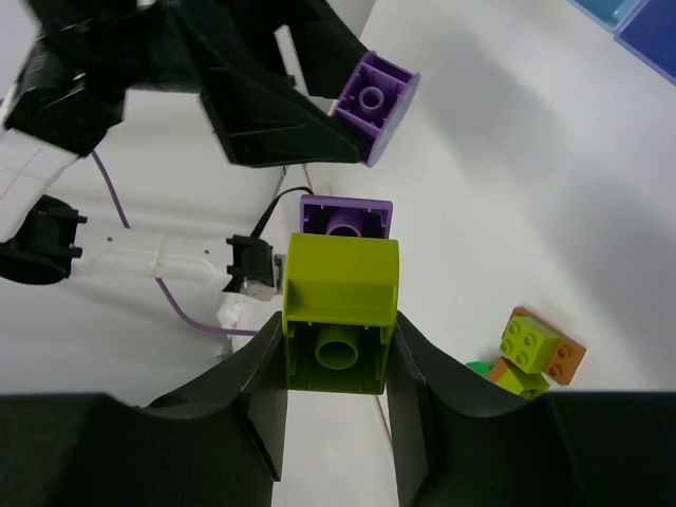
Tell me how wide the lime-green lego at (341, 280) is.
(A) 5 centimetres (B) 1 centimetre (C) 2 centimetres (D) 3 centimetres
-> (D) 3 centimetres
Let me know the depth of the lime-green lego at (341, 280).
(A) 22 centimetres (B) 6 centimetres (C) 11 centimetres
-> (C) 11 centimetres
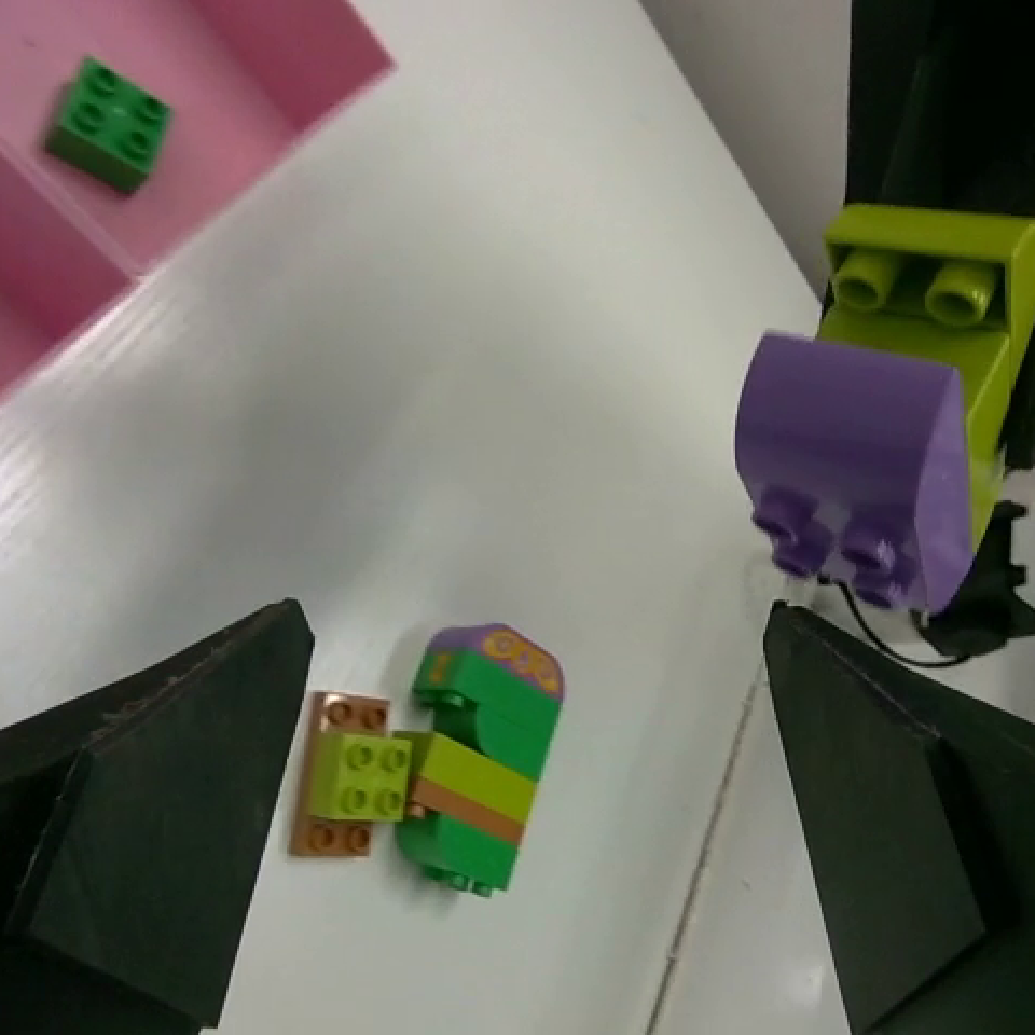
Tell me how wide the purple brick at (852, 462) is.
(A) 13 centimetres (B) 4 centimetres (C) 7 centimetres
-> (B) 4 centimetres
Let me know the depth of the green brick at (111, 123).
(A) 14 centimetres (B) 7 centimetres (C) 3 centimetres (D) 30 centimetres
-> (D) 30 centimetres
